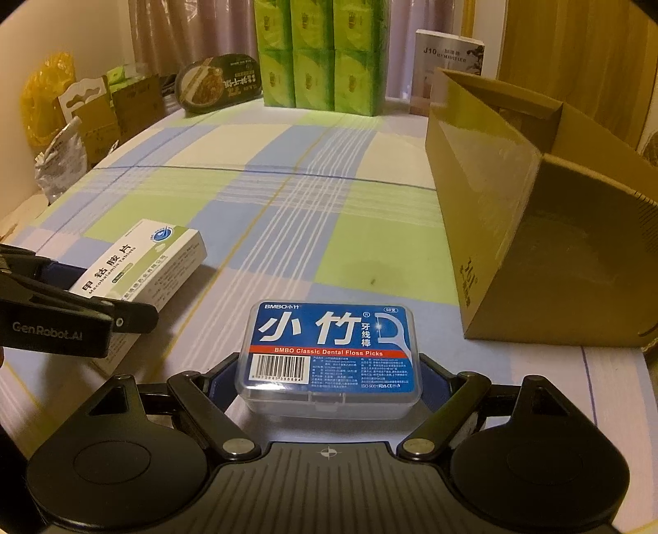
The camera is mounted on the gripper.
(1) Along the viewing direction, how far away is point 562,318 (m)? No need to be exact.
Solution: 0.16 m.
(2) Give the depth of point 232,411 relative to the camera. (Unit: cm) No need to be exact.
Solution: 15 cm.
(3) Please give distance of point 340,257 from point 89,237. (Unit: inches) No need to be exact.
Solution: 12 in.
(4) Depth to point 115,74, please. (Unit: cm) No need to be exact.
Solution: 95 cm.
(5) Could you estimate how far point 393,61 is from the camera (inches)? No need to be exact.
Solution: 46 in.
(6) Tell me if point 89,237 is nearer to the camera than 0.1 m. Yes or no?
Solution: No.
